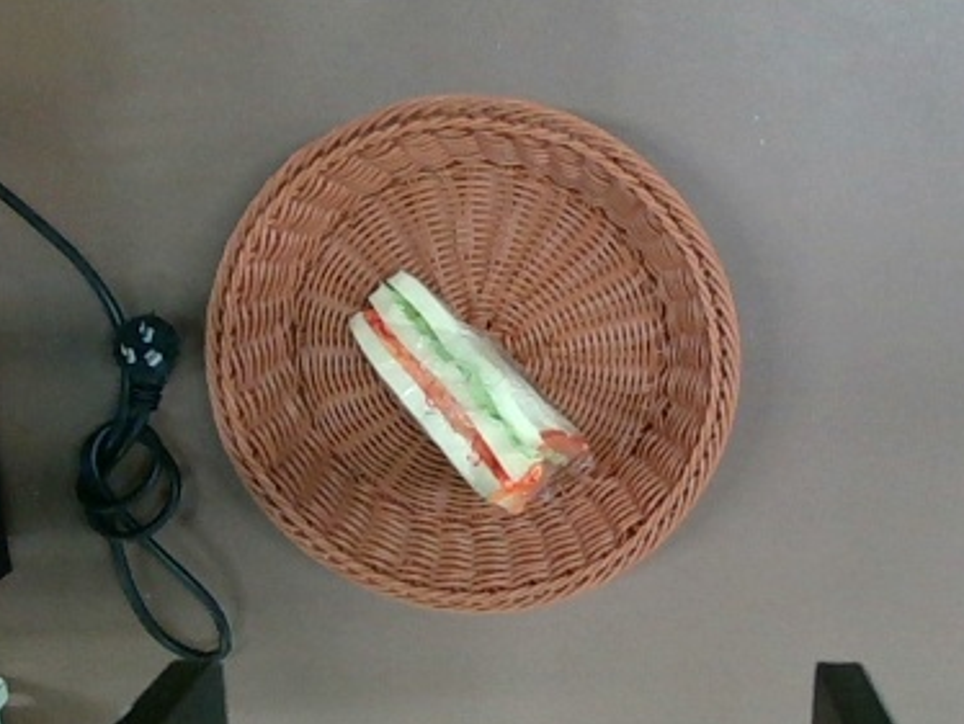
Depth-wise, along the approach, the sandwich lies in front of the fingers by 35 cm.
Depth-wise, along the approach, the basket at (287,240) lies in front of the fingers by 40 cm.
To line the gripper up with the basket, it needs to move 16 cm left.
